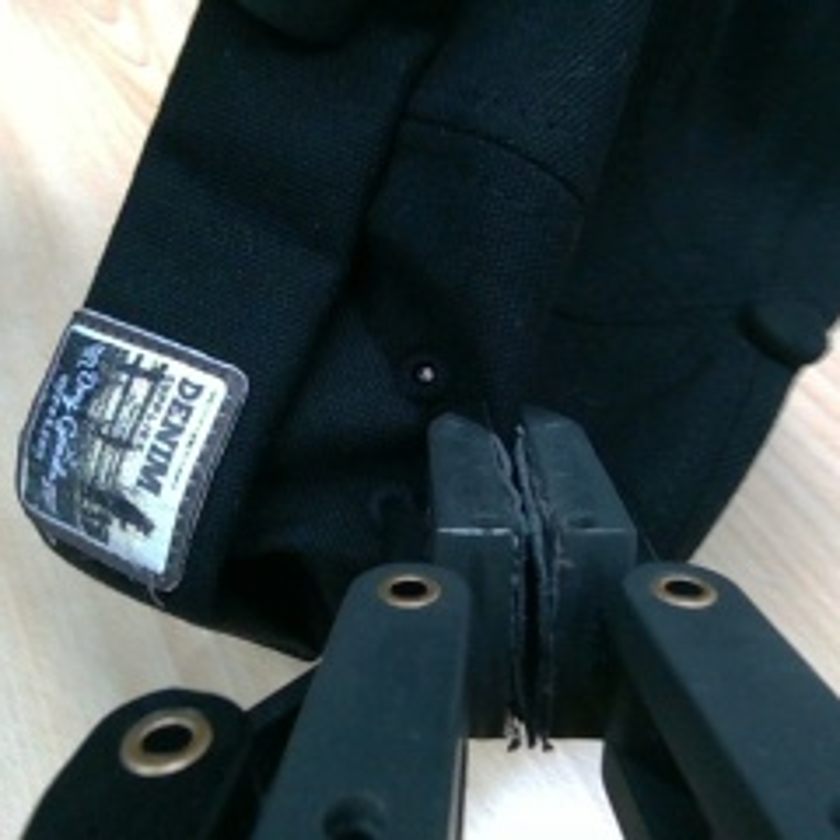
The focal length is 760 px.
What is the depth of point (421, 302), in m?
0.10
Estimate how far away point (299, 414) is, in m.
0.10
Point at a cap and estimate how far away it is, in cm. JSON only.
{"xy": [533, 211], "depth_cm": 9.0}
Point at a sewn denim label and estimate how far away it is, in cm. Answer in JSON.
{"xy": [127, 442], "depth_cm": 11.4}
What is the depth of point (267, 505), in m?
0.11
